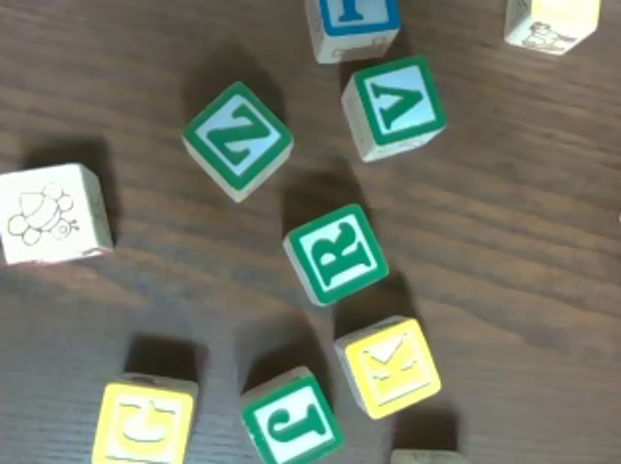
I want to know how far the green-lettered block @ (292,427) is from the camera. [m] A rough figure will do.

Roughly 0.24 m.

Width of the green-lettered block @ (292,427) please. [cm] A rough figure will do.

Roughly 3 cm.

